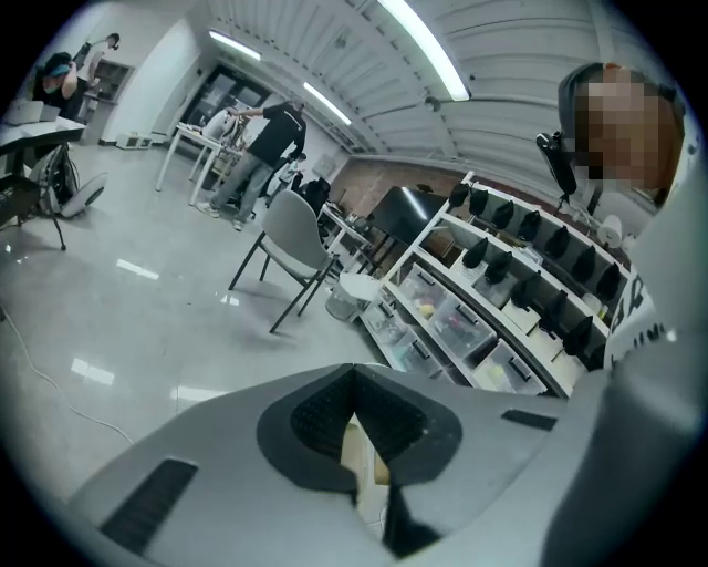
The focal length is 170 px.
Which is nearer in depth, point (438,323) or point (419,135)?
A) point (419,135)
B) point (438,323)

B

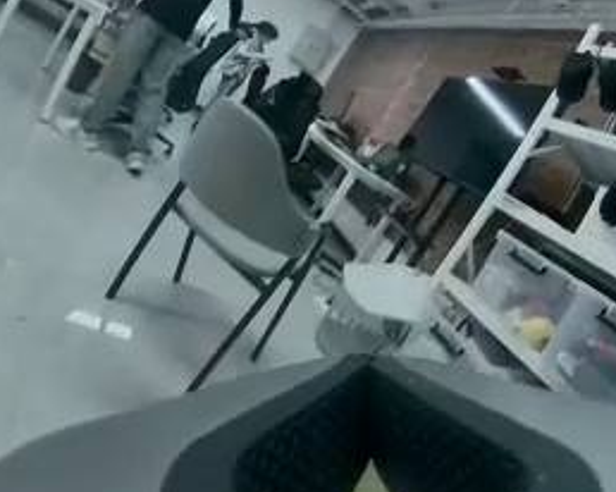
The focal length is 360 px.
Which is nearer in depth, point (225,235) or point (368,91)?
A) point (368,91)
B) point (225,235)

B

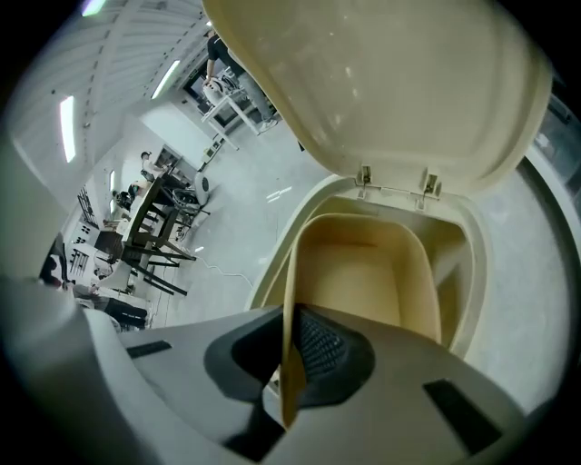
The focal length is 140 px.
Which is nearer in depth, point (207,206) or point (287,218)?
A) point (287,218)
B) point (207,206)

A

